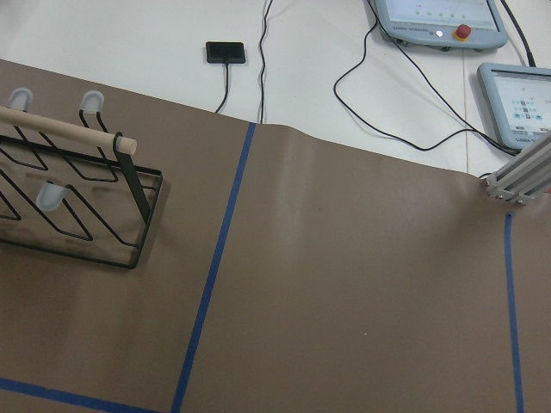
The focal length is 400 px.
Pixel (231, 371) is 0.000 m above the table.
